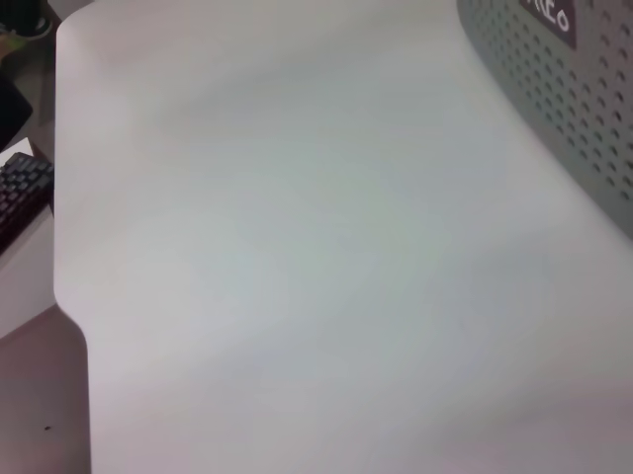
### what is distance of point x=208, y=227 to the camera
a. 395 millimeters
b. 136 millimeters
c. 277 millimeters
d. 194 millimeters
a

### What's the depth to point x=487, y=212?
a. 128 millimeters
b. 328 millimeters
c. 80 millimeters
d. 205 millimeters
b

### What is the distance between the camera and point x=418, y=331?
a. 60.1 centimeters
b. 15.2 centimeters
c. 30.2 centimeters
c

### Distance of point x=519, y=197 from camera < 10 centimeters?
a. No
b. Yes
a

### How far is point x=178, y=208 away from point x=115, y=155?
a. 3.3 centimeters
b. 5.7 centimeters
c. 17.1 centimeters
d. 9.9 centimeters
d

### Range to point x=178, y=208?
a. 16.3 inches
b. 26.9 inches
a

